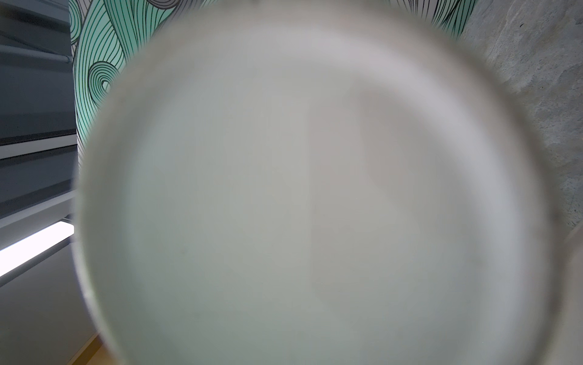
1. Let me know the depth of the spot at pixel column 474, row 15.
0.452 m
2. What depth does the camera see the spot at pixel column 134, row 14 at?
0.533 m
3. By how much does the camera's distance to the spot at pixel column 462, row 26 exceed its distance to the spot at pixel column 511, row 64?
0.185 m
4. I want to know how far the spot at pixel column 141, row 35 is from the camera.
0.548 m
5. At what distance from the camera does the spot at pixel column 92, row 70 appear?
0.577 m
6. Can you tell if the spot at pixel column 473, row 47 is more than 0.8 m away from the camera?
no
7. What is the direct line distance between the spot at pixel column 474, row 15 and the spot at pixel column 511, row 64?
0.208 m
